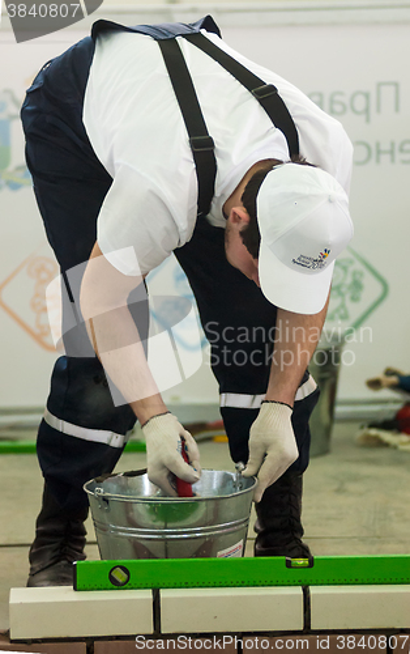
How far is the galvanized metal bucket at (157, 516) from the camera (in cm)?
319.2
